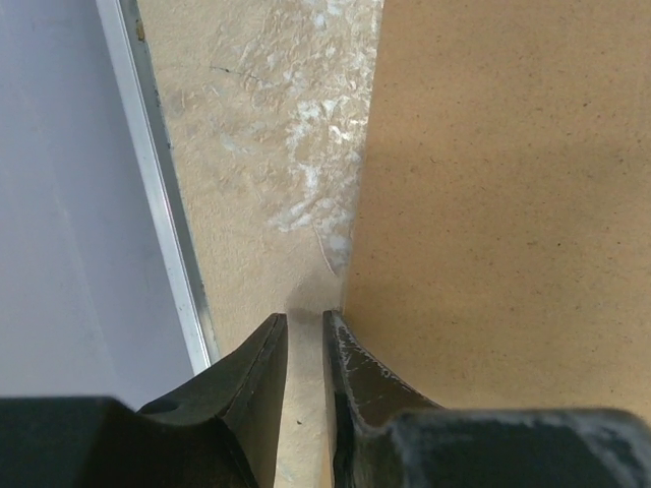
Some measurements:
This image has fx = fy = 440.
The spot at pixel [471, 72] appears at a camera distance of 11.5 cm.
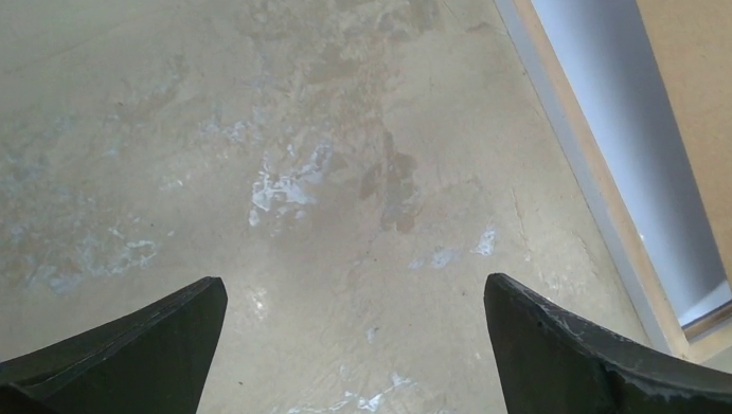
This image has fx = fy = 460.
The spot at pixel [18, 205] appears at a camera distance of 30.8 cm.
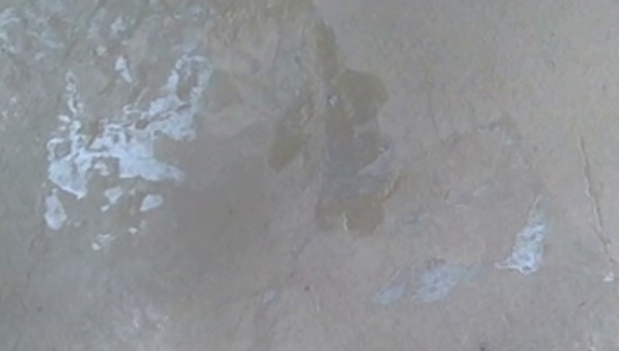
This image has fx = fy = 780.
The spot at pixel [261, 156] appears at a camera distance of 27.9 cm.
